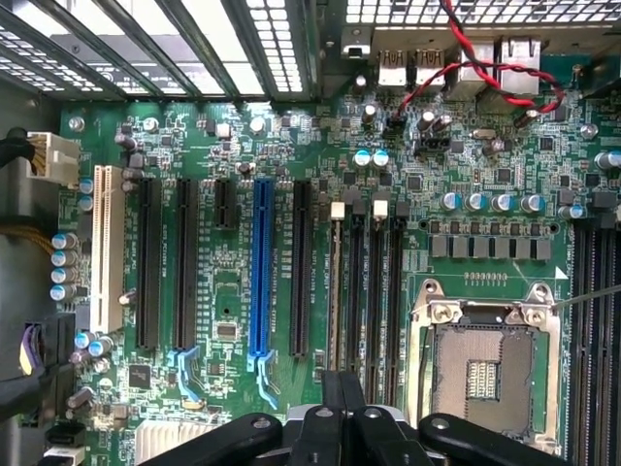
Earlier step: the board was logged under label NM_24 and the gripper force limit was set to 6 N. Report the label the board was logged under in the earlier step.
NM_24
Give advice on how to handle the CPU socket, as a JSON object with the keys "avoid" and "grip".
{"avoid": "touching or pressing on the contacts in the middle", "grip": "only the outer frame, with light force"}
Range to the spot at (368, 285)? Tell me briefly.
That's 201 mm.
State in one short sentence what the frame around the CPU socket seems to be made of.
The frame around the CPU socket seems to be made of metal.
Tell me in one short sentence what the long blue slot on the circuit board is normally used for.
It is normally used to plug in an expansion card, such as a graphics card.
